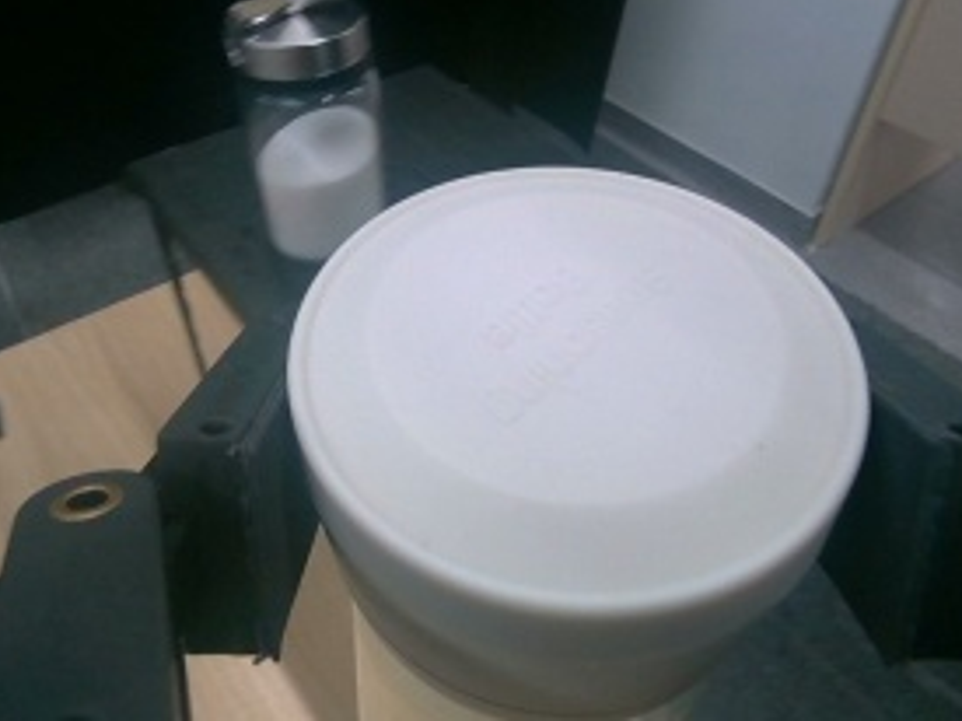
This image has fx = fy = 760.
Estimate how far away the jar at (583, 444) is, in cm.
7.5
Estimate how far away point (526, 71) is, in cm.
126.6
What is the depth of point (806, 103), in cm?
163.8
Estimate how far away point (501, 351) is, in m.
0.083
